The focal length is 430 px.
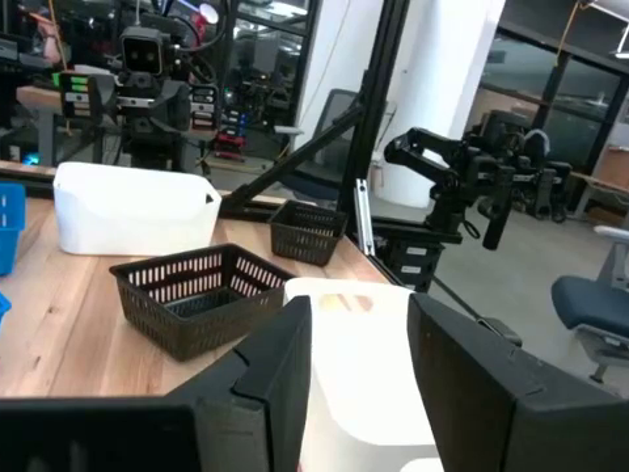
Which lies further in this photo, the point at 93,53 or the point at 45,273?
the point at 93,53

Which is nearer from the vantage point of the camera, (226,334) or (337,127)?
(226,334)

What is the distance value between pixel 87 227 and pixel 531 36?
5.386 metres

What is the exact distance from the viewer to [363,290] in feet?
1.361

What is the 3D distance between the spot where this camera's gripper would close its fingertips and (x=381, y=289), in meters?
0.315

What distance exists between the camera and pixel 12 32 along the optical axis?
3494mm

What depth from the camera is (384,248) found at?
0.902 meters

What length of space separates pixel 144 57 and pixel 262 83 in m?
2.546

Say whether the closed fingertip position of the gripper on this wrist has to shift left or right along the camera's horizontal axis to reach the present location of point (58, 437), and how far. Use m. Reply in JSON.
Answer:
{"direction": "left", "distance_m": 0.033}

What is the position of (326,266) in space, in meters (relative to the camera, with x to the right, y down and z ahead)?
(0.019, 0.047, 0.653)

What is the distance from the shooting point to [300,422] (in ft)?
0.283

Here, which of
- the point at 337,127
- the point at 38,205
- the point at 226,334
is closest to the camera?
the point at 226,334

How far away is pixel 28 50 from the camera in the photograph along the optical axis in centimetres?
353.6

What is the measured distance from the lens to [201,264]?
0.474m

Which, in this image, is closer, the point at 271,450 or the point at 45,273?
the point at 271,450

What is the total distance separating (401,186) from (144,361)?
479.6 centimetres

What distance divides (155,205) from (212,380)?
19.71 inches

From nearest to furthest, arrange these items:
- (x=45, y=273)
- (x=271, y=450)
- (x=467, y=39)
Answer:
(x=271, y=450)
(x=45, y=273)
(x=467, y=39)

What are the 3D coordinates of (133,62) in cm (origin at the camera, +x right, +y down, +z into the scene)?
(-22.6, -21.7, 53.1)

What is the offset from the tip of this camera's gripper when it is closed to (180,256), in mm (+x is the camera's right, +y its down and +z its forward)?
(-153, 1, 341)

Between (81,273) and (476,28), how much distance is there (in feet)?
14.742

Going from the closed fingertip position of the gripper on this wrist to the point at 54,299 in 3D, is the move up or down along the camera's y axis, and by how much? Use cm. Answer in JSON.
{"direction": "down", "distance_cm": 4.2}

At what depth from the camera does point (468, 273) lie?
3.554 m

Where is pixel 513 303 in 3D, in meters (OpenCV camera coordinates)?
(1.485, 0.505, 3.134)

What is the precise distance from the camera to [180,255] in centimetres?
45.0

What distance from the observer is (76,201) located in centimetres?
48.9

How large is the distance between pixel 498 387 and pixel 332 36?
4.453 metres
